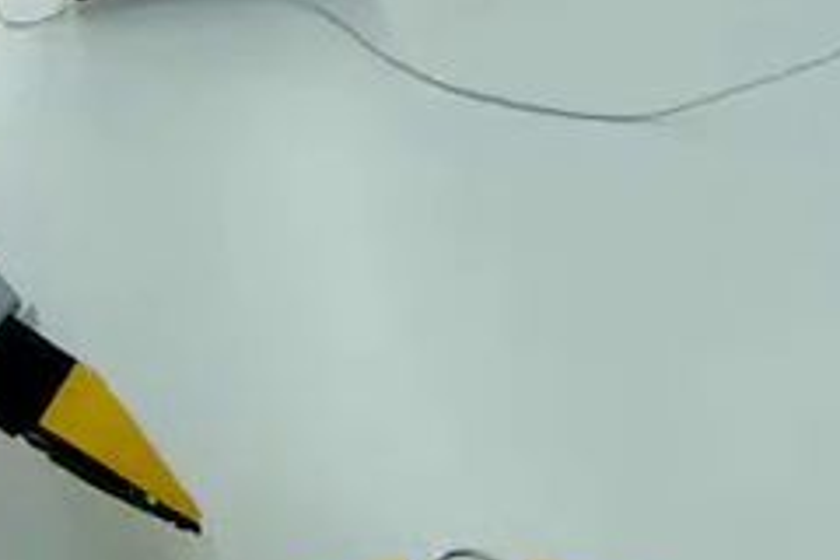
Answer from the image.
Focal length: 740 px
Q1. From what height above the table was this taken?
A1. 20.3 cm.

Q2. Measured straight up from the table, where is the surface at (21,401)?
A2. 6.9 cm.

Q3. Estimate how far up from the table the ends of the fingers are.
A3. 7.5 cm.

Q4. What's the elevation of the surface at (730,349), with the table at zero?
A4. 0.0 cm.

